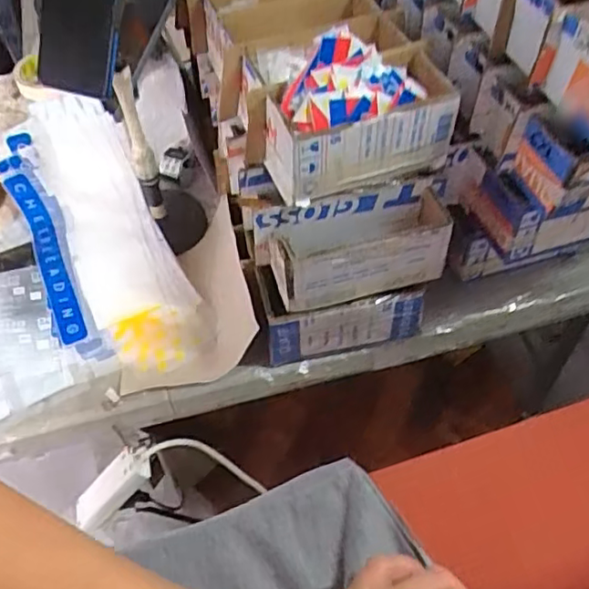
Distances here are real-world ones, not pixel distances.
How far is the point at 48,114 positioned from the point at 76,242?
150 millimetres

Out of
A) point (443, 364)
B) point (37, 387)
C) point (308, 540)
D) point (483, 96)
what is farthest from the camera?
point (443, 364)

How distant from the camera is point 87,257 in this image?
2.416ft

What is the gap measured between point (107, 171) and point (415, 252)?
1.474 ft

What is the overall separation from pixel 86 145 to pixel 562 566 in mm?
664

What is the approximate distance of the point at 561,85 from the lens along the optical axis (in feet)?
1.562

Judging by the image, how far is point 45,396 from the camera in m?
0.628

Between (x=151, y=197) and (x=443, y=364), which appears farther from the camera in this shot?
(x=443, y=364)

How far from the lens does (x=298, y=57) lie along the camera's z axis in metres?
0.583

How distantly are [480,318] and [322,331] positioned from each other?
186 mm

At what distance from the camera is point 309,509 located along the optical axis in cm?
40.0

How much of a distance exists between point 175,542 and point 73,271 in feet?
1.427

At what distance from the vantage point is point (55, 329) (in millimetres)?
672

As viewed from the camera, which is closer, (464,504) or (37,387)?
(464,504)

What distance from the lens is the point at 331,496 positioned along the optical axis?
0.405 m

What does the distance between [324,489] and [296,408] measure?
1.095m

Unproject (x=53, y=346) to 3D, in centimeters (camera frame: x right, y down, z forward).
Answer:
(-25.7, 5.6, 65.9)

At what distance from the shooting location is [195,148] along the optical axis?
799 millimetres

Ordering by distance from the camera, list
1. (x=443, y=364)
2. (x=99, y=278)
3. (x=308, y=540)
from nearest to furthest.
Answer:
(x=308, y=540), (x=99, y=278), (x=443, y=364)

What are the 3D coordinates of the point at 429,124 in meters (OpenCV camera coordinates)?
(0.114, -0.144, 0.523)

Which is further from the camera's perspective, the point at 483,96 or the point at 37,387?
the point at 37,387

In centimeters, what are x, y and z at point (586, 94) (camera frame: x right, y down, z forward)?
(21.1, -14.4, 44.7)

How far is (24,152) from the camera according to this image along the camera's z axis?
0.734 m
